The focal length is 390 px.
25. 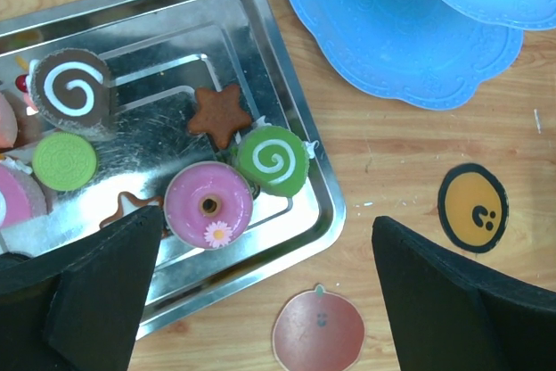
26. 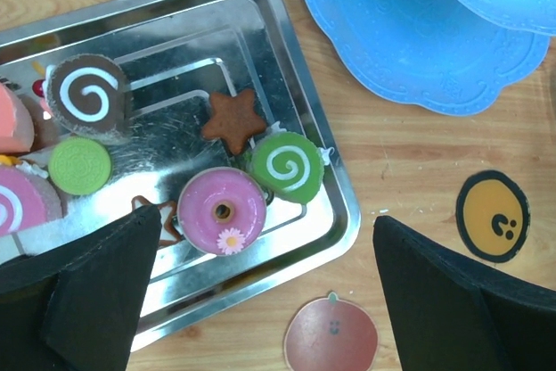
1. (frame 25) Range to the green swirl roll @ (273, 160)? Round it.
30 centimetres
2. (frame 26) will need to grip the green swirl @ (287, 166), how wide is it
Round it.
6 centimetres
